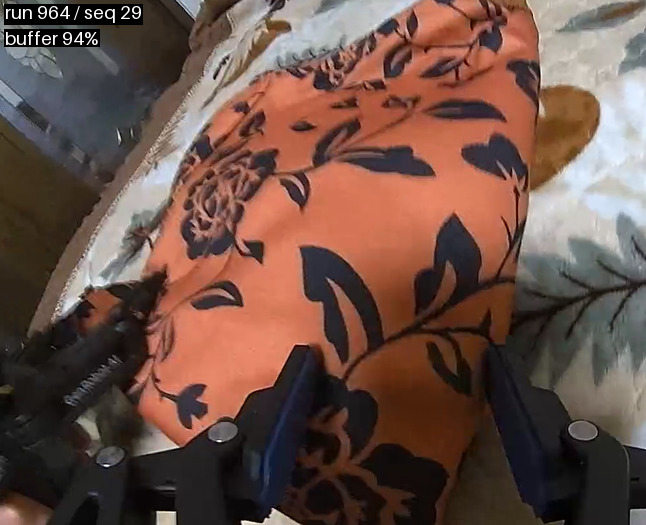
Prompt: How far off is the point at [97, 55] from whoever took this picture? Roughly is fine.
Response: 87 cm

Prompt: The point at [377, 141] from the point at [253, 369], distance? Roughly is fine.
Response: 10 cm

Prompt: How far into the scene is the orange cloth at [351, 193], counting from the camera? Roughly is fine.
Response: 15 cm

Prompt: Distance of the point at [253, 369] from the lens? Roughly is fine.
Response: 14 cm

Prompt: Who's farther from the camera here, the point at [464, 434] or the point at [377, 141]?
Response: the point at [377, 141]

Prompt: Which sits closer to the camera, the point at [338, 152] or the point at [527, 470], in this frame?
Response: the point at [527, 470]

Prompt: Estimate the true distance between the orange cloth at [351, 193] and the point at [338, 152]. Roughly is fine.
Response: 3 cm

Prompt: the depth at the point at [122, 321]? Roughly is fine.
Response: 18 cm

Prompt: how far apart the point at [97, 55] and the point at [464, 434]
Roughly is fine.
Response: 119 cm

